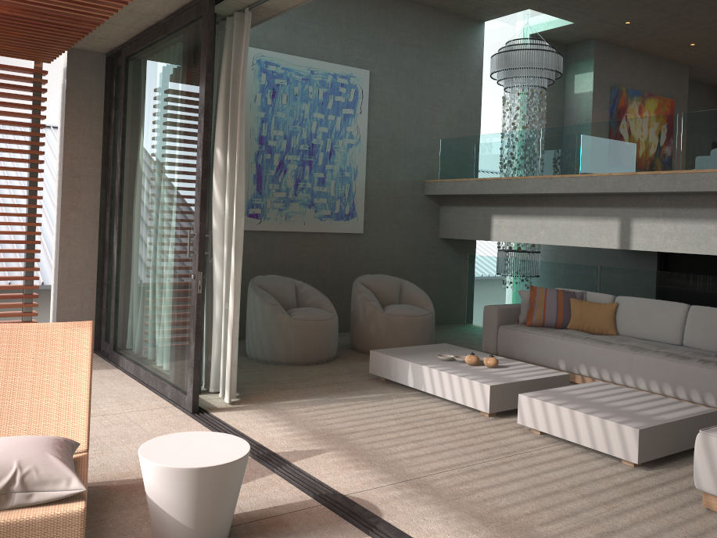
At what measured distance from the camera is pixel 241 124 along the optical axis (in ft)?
16.7

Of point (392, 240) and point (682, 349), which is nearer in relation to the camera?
point (682, 349)

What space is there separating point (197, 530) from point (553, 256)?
7955 millimetres

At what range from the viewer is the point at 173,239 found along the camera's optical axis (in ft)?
17.1

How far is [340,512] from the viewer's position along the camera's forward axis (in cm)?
337

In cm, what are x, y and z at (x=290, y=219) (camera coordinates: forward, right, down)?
(803, -79, -58)

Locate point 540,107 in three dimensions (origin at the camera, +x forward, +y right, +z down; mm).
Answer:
(9832, 2623, -2323)

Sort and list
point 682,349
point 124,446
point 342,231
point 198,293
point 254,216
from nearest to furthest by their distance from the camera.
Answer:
point 124,446
point 198,293
point 682,349
point 254,216
point 342,231

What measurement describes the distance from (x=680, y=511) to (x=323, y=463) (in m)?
1.87

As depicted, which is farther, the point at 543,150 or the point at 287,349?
the point at 543,150

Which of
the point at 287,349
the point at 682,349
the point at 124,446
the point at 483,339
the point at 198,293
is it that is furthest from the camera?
the point at 483,339

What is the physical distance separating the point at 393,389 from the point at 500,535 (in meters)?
2.64

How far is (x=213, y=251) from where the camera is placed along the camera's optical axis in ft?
17.5

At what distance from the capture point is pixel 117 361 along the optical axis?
6.26 m

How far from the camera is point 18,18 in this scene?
4876 millimetres

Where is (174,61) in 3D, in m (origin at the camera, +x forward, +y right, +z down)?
(5.24, -1.42, -1.61)

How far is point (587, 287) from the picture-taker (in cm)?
815

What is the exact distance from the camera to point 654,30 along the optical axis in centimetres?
977

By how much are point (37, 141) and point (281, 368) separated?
316cm

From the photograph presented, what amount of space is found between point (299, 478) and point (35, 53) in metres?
4.51

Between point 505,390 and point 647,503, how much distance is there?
1551 millimetres

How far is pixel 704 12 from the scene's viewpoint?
8.91 m

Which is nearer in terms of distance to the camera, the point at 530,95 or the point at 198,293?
the point at 198,293
